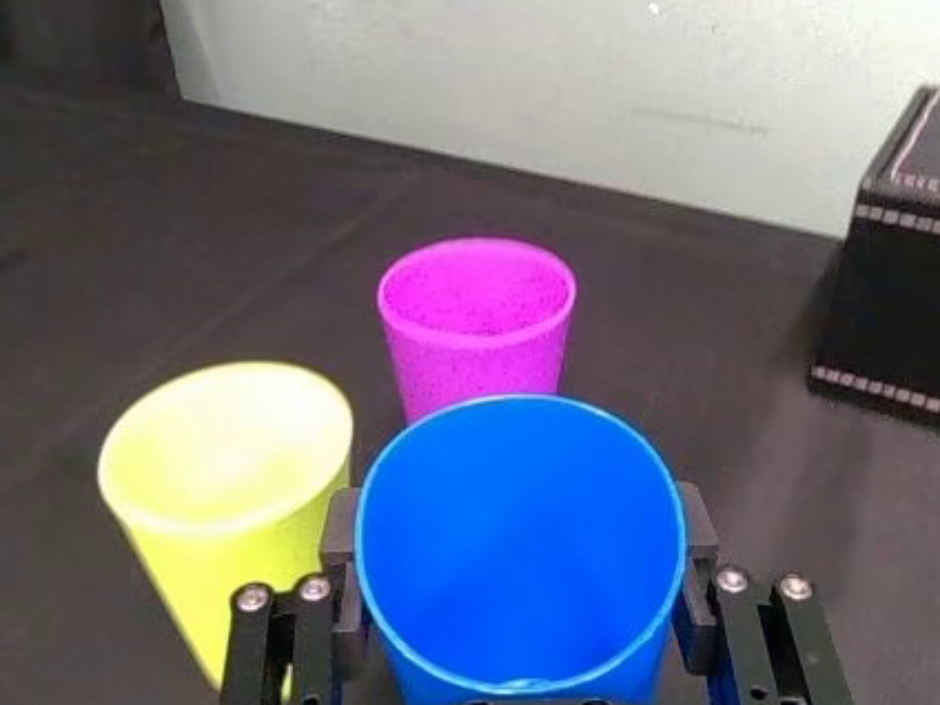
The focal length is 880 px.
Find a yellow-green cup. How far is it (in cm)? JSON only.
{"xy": [225, 479], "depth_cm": 25.3}
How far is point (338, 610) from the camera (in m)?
0.16
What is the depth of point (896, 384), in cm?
34.1
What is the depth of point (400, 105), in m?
0.93
